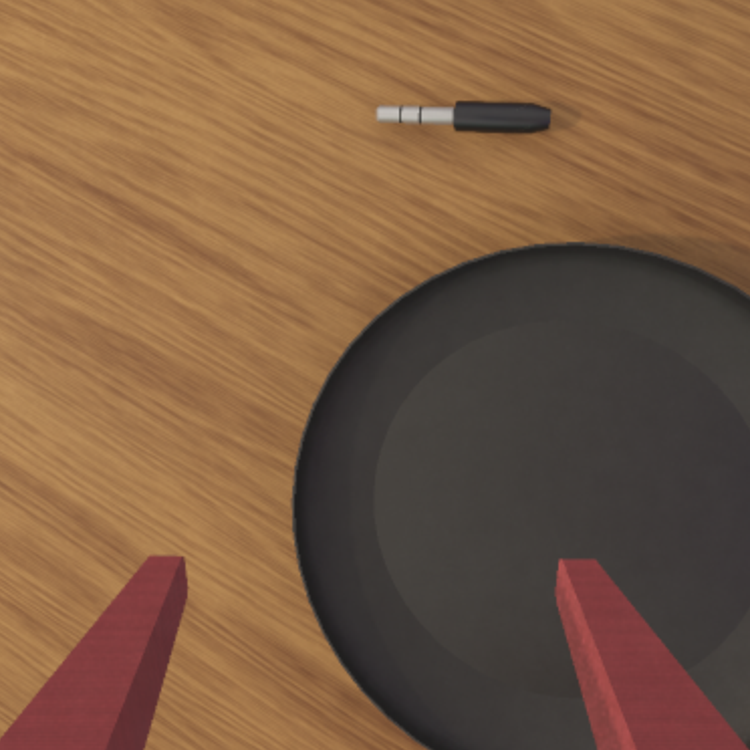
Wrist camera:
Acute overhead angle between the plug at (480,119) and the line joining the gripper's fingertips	4°
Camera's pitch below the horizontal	76°
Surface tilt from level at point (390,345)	29°
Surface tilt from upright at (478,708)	68°
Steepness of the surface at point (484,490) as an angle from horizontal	0°
